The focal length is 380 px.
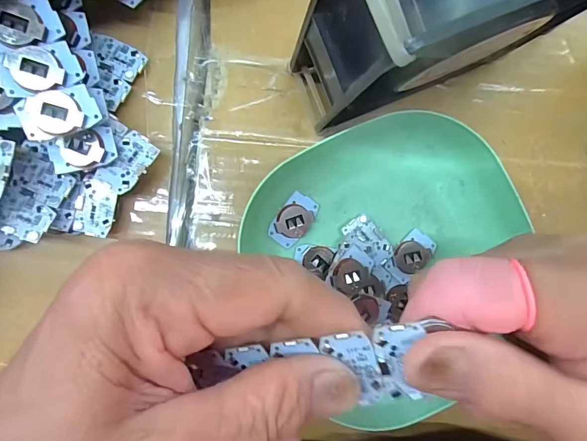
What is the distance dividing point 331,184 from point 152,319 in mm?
139

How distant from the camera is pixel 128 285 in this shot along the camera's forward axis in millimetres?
93

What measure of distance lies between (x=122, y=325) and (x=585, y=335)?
125mm

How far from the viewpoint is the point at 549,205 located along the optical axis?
0.226 m

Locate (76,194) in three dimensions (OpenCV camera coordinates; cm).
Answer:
(-10.5, -1.3, 18.6)

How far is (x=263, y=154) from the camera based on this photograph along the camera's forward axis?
213 millimetres

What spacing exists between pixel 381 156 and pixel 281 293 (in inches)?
5.07

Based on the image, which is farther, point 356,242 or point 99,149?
point 356,242

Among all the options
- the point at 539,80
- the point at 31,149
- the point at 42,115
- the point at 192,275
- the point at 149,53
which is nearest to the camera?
the point at 192,275

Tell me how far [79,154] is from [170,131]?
49 millimetres

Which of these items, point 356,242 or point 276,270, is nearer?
point 276,270

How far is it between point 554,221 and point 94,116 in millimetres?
252

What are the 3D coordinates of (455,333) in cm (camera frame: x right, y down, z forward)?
(5.1, 3.5, 12.0)

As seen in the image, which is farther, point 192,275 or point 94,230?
point 94,230

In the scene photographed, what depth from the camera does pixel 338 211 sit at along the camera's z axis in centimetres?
21.4

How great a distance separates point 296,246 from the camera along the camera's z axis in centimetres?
20.9

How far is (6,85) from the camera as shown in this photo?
15.5 cm

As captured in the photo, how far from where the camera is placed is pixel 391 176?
0.217 metres

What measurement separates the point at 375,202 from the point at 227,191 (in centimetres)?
8.3

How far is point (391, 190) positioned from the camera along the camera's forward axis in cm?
21.8

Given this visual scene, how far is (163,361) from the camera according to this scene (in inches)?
3.90

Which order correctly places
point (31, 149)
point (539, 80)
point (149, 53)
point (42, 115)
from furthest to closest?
point (539, 80) → point (149, 53) → point (31, 149) → point (42, 115)

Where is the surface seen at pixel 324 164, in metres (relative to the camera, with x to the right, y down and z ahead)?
(0.017, -0.031, 0.213)
